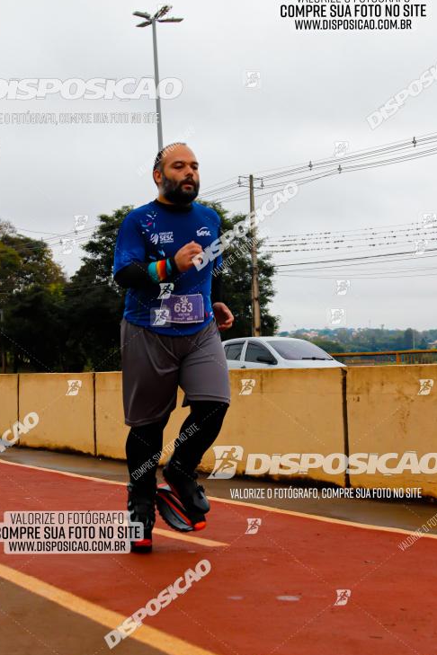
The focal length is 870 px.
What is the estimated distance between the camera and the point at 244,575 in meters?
3.68

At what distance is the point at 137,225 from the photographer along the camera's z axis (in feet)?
14.0

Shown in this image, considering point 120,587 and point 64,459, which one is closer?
point 120,587

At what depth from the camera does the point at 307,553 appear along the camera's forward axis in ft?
13.9

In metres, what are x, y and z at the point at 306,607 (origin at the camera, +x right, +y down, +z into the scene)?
(0.32, 1.02, 3.15)

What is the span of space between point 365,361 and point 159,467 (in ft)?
75.7

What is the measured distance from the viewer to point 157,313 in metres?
4.19

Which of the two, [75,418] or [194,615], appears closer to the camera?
[194,615]

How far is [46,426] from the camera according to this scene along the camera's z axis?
11767mm

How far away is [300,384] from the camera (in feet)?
24.8

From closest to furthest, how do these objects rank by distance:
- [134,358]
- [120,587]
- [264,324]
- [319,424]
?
[120,587] < [134,358] < [319,424] < [264,324]

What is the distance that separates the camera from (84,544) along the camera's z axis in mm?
4334

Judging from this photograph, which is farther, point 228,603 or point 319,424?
point 319,424

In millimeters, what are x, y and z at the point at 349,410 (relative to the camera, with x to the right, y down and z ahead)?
(1042, 660, 6971)

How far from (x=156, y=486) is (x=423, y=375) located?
2765 millimetres

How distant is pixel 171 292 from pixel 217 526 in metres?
1.56

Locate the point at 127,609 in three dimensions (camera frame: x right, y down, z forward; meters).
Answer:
(-0.33, 1.02, 3.14)

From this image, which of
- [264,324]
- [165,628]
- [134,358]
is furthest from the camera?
[264,324]

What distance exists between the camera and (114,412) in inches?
406

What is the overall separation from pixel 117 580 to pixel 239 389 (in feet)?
16.0

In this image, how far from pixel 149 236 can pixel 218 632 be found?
2039 mm

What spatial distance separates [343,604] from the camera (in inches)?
126

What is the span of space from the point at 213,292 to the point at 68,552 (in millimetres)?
1493
